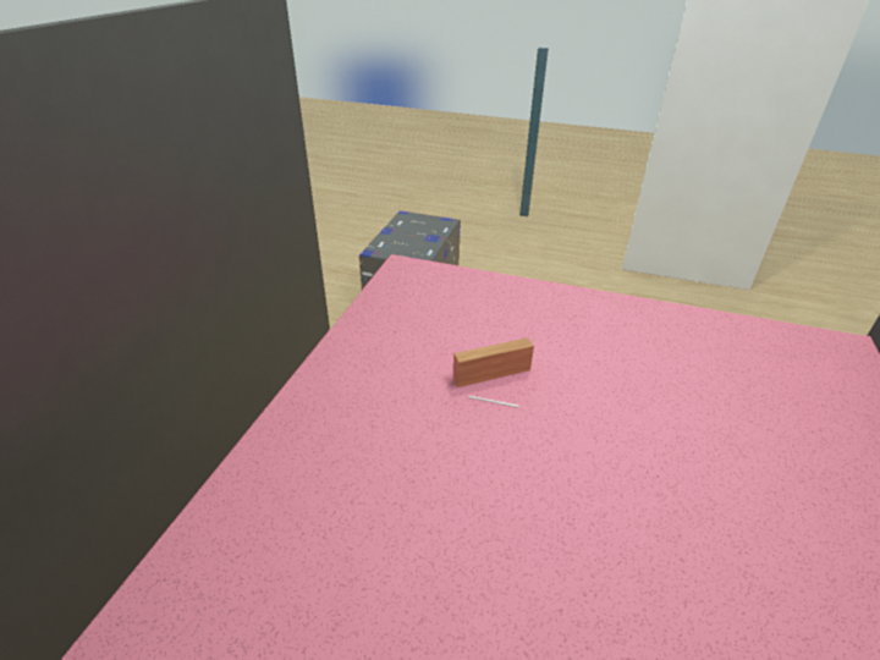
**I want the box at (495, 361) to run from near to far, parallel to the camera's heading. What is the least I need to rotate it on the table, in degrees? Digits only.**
70

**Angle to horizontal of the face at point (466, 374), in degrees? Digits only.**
90

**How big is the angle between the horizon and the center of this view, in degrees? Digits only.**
37

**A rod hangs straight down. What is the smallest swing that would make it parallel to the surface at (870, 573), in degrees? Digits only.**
90

